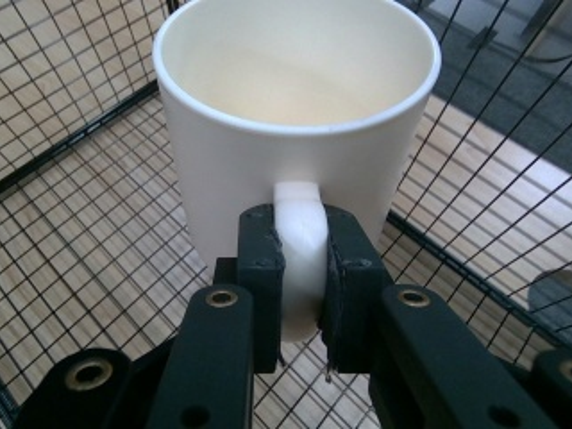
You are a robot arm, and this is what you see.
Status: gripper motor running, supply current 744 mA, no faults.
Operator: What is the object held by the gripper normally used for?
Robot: It is normally used for drinking beverages such as coffee or tea.
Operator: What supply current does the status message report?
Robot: 744 mA
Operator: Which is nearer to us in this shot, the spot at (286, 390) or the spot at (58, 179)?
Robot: The spot at (286, 390).
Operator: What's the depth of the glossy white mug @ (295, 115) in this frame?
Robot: 19.0 cm.
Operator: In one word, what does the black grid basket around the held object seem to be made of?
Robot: Wire
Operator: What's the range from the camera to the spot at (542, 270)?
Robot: 22.0 cm.
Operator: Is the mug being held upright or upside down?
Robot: Upright
